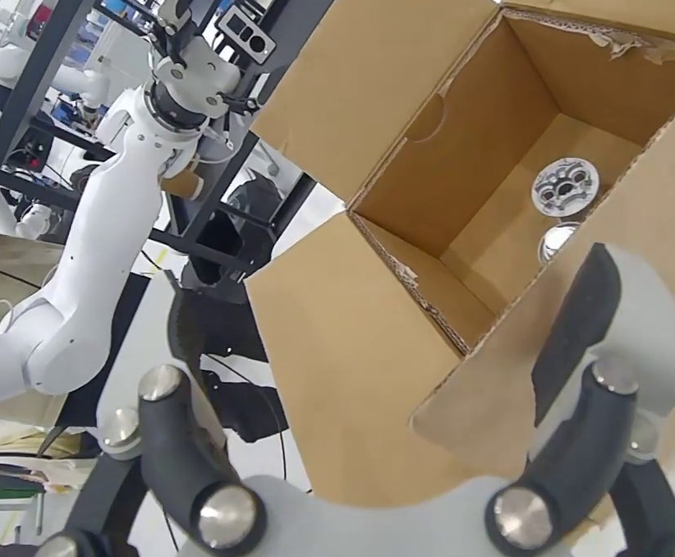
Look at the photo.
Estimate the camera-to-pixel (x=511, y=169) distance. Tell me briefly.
Roughly 16.7 in from the viewpoint.
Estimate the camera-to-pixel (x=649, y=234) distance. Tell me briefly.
Roughly 4.9 in from the viewpoint.
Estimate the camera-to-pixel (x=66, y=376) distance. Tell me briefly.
Roughly 22.0 in from the viewpoint.
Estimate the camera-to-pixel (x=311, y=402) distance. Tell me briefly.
Roughly 11.2 in from the viewpoint.
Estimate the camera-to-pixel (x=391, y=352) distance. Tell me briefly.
Roughly 10.6 in from the viewpoint.
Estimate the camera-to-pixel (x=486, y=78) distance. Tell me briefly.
Roughly 13.4 in from the viewpoint.
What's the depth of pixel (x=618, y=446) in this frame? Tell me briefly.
Estimated at 2.5 in.
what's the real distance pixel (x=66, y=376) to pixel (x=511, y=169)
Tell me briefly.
approx 23.7 in
